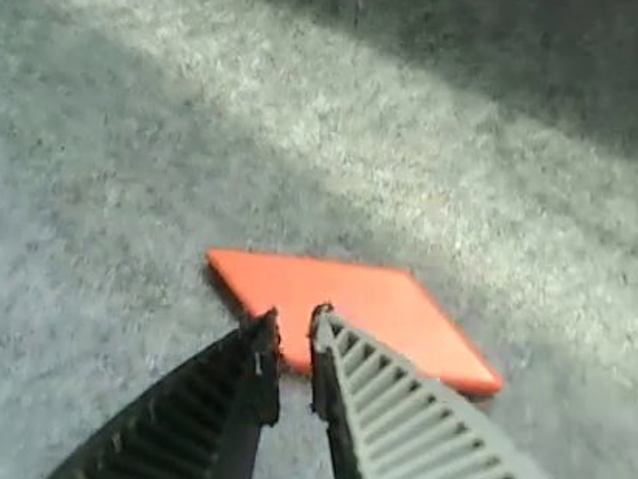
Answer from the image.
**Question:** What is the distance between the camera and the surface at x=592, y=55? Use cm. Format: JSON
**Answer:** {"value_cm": 18.7}

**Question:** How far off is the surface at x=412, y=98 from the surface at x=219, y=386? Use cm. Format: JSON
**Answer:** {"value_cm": 10.3}

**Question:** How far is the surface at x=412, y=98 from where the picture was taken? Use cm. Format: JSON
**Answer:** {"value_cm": 18.3}

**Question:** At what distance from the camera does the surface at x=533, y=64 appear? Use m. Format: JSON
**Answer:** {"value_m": 0.186}

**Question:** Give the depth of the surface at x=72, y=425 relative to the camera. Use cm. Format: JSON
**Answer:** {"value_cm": 15.4}

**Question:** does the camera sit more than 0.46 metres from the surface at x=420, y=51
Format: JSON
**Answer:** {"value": false}

